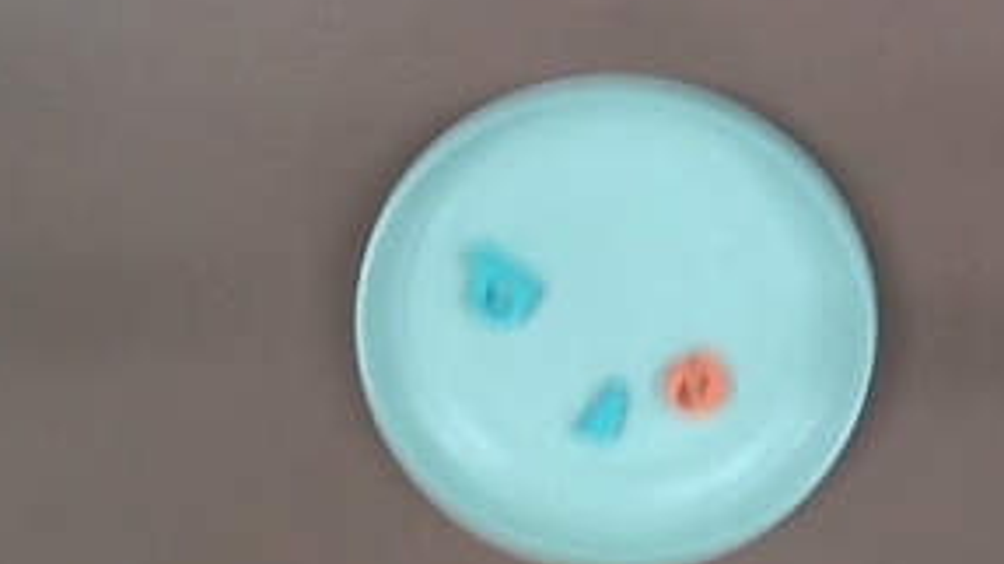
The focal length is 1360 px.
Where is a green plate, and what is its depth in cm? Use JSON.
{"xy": [617, 292], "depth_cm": 53.6}
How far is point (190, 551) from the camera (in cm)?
57.8
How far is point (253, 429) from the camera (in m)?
0.562
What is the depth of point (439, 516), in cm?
56.9
